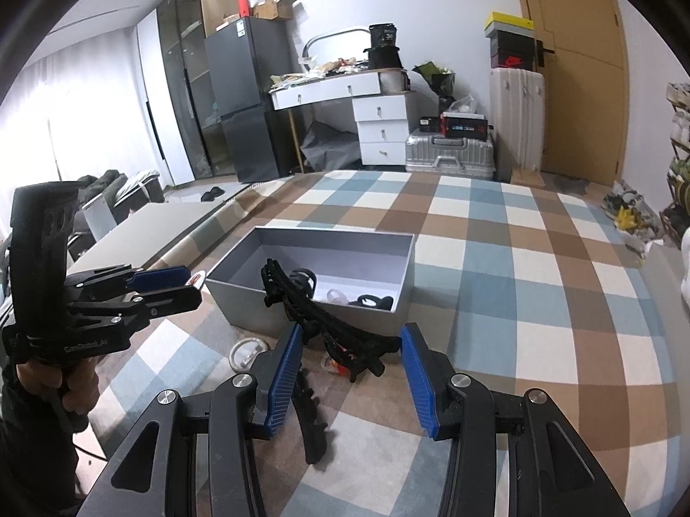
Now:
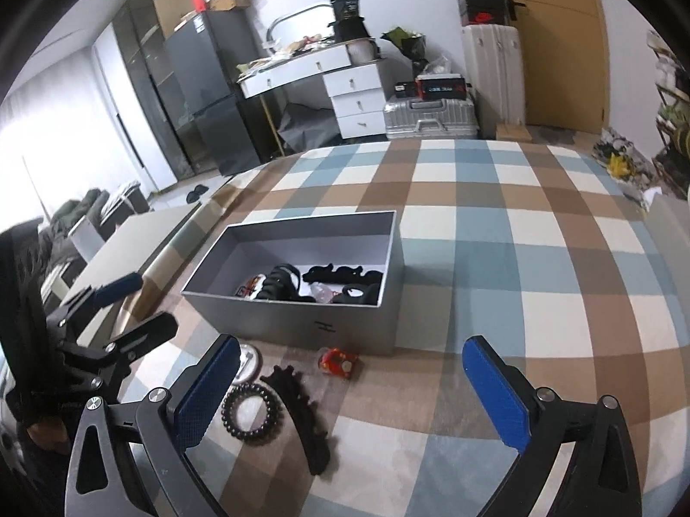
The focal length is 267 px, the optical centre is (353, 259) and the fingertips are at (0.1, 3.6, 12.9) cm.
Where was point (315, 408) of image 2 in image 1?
[317, 403]
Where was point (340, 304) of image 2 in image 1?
[355, 310]
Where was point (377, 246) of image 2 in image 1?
[393, 265]
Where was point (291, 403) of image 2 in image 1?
[296, 396]
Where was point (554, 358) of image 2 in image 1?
[542, 381]
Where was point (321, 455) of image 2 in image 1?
[318, 446]
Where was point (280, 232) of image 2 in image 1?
[302, 240]
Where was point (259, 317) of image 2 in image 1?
[274, 314]
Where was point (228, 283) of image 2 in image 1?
[247, 279]
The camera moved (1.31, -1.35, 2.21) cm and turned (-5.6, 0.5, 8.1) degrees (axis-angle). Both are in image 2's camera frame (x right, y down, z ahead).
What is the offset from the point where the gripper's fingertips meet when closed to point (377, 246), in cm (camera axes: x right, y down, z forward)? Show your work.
Match in image 1: (393, 265)
Lens distortion: small
Corrected for the turn = (393, 265) rotated by (5.6, -0.5, -8.1) degrees = (389, 233)
Parallax in y = 233 - 246 = -13 px
Pixels from centre = 233 - 259 = -26 px
Depth = (focal length × move down - pixels from centre × move ahead) / parallax = (267 × (-1.35) - (-26) × 2.21) / (-13) = (-360.45 - (-57.46)) / (-13) = -302.99 / (-13) = 23.3 cm
Right of the camera = (x - centre x) × depth / focal length = (377 - 353) × 23.3 / 267 = 2.1 cm
Down from the camera = (y - centre y) × depth / focal length = (246 - 259) × 23.3 / 267 = -1.1 cm
From the fingertips = (right, down, depth) - fingertips = (2.1, -1.1, 23.3) - (0.1, 3.6, 12.9) = (2.0, -4.7, 10.4) cm
Would the fingertips close on that exact spot? no
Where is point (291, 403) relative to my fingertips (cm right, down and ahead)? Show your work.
Match in image 1: (296, 396)
Lens distortion: too large to triangulate
Estimated depth ≈ 16.7 cm
Right of the camera ≈ -4.4 cm
Down from the camera ≈ 10.3 cm
From the fingertips = (right, down, depth) - fingertips = (-4.4, 10.3, 16.7) - (0.1, 3.6, 12.9) = (-4.5, 6.7, 3.8) cm
Would the fingertips close on that exact spot? no
